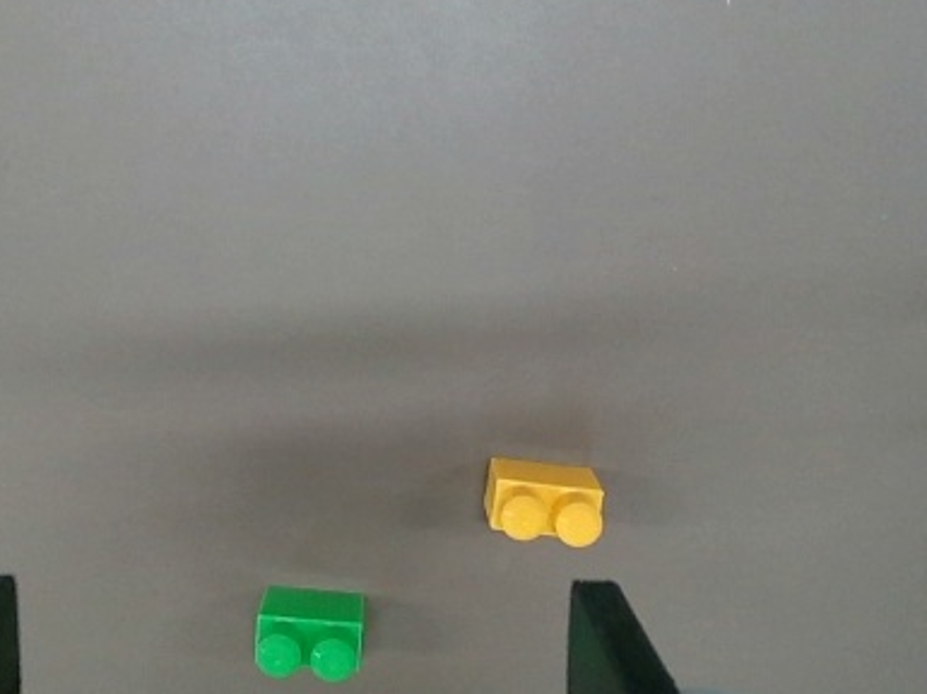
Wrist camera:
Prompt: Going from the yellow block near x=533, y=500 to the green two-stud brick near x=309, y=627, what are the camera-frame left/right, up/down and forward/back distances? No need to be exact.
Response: left: 13 cm, down: 8 cm, forward: 2 cm

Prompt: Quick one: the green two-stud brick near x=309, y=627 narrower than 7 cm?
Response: yes

